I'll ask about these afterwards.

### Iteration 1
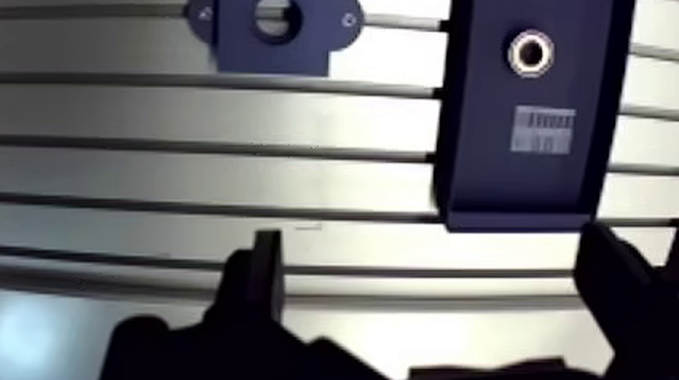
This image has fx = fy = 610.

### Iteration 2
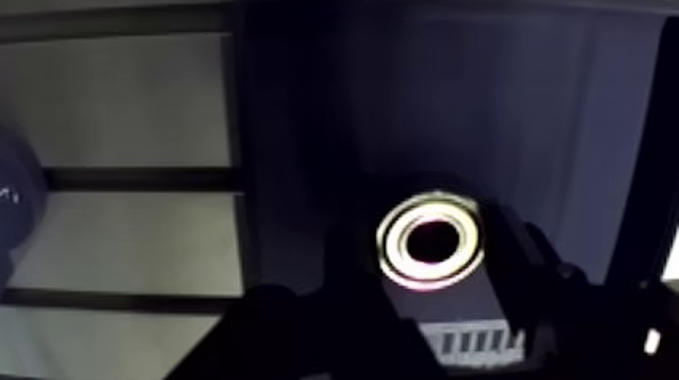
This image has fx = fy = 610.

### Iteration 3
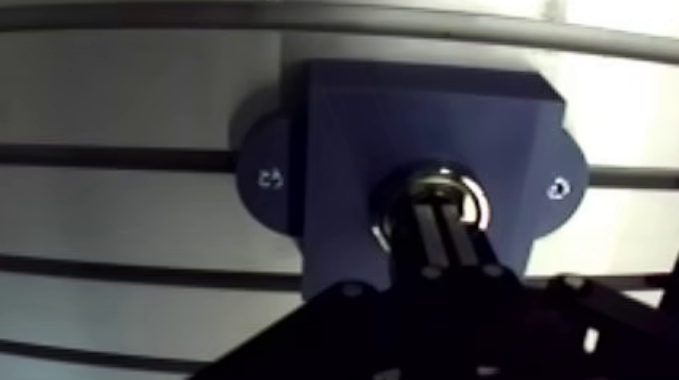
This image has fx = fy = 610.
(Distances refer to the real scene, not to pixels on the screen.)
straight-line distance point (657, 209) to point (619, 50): 7 centimetres
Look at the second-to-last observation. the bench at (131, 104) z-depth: 17 centimetres
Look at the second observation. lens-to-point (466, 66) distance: 16 centimetres
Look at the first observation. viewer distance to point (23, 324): 48 centimetres
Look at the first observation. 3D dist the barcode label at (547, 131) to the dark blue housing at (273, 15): 22 centimetres
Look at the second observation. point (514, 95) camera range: 17 centimetres
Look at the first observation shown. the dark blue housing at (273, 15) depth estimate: 41 centimetres
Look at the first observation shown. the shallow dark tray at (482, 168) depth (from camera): 46 centimetres
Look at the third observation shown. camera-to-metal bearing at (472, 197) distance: 18 centimetres
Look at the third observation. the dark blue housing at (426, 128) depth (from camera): 17 centimetres
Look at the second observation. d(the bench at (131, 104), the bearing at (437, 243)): 10 centimetres
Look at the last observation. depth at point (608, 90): 19 centimetres
